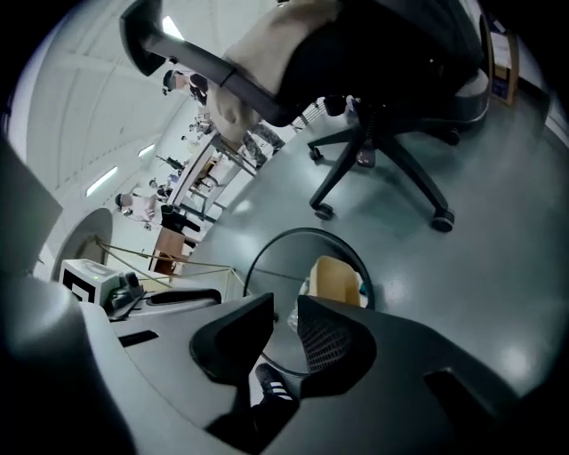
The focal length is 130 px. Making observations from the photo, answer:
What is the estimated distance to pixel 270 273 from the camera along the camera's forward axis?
59.2 centimetres

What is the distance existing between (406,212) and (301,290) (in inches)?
15.96

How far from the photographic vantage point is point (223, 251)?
0.951 metres

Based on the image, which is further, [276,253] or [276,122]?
[276,253]

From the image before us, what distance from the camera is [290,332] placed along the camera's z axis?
1.385 feet

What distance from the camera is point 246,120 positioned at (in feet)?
0.751

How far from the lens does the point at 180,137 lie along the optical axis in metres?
3.854

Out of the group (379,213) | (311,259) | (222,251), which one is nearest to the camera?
(379,213)

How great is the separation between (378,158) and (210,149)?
41.37 inches

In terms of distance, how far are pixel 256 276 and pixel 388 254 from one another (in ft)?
1.855

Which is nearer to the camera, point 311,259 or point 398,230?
point 398,230

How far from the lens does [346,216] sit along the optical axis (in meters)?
0.465

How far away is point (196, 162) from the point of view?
0.864 m

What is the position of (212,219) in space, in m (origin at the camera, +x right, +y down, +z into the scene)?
(-0.747, -0.084, 1.294)

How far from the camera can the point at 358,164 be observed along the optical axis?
0.968 feet

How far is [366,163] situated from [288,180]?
1.753 ft

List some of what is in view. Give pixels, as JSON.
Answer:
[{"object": "container", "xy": [335, 280]}]

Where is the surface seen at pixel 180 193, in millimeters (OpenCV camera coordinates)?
(-904, -299, 967)
